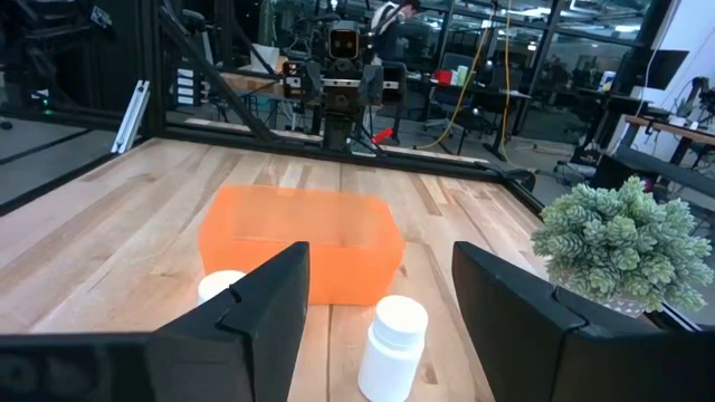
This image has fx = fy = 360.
(1) what's the side-to-side gap from the fingers to the white bottle seen at x=398, y=327
Use a full sentence.
Solution: To line the gripper up with the white bottle seen at x=398, y=327, it needs to move 1.7 cm right.
(2) From this vantage point, how far off is the white bottle seen at x=398, y=327? Use a full sentence.
Solution: The depth of the white bottle seen at x=398, y=327 is 23.0 cm.
